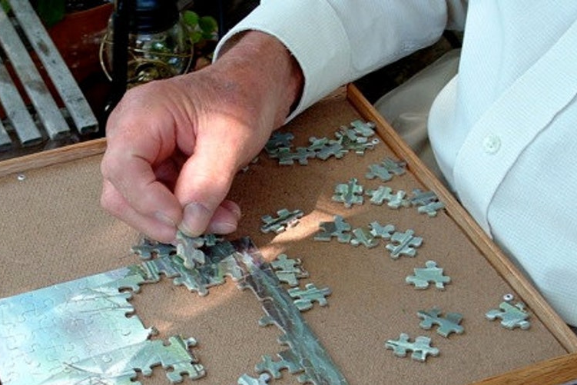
How far away from the viewer does the wooden puzzle board sit? (in cm) Answer: 94.0 cm.
What's the spatial distance between the spot at pixel [400, 241] and the loose jigsaw puzzle piece at [412, 346]? (in cm) Answer: 9.5 cm.
Please tell me the depth of the loose jigsaw puzzle piece at [412, 346] as seen from the camera. (in cm) Answer: 92.6 cm.
I'd like the distance from the camera to the spot at pixel [183, 243]. (in cm) Answer: 98.0 cm.
For this image, determine the depth of the spot at pixel [528, 73]. (in cm) Answer: 100.8 cm.
distance from camera to the spot at pixel [32, 298]? (in cm) Answer: 95.4 cm.
